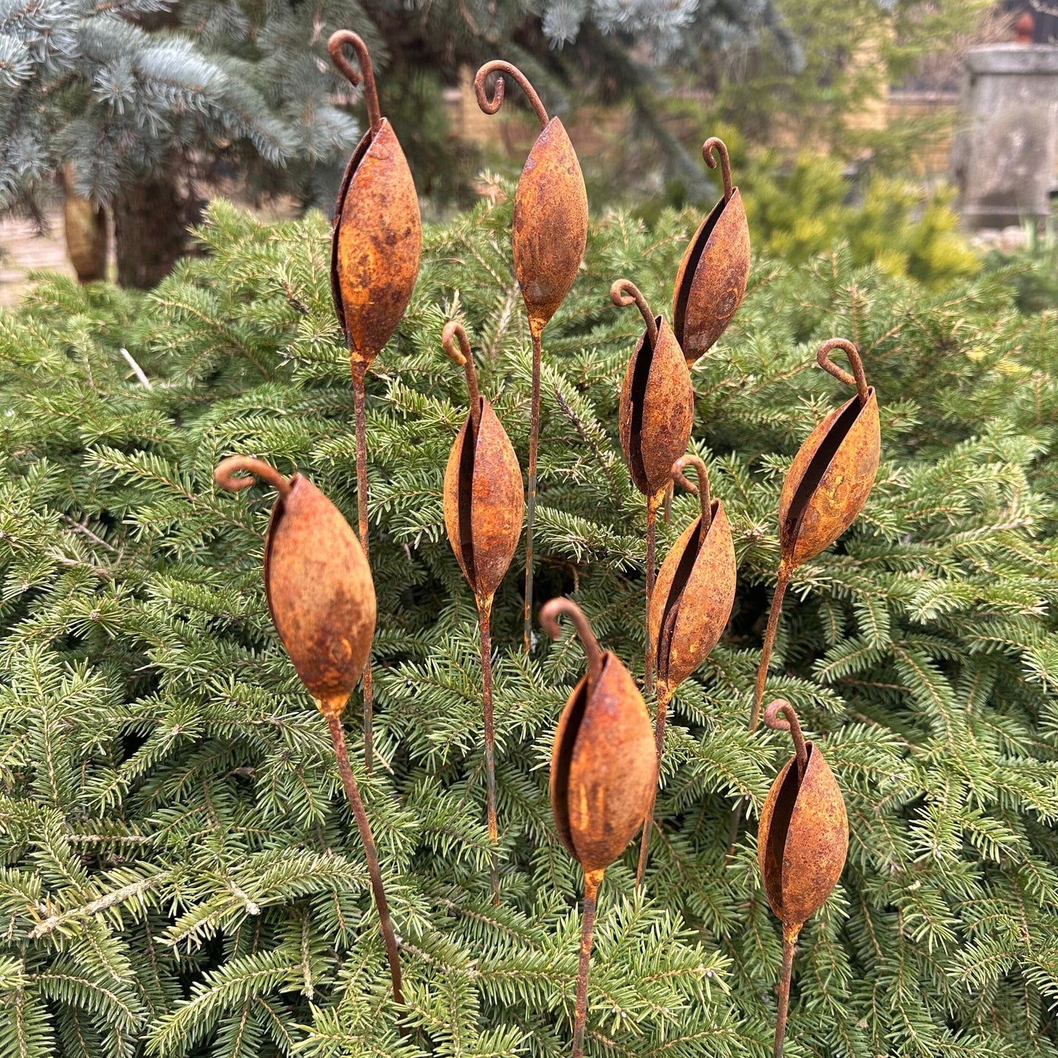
What's the z-distance of the thin metal rod at (363, 531) from the camera? Use mm.
Answer:
789mm.
Depth reading at the metal garden stake in ground at (370, 268)? Use mm.
Answer:
709mm.
Give me the depth of the curled metal tendril at (463, 361). Use mm.
Answer:
696mm.
What's the distance to the spot at (285, 550) from the camera position? Use mm.
Answer:
626mm.
Measure the straight-line distance from the curled metal tendril at (463, 361) to the metal garden stake in ground at (370, 268). Use mm.
Answer:
71mm.
Out of the spot at (43, 572) and the spot at (794, 887), which one is the farther away?
Answer:
The spot at (43, 572).
Compute the depth of the spot at (806, 466) in camera coordinates. Use mm.
Answer:
759mm.
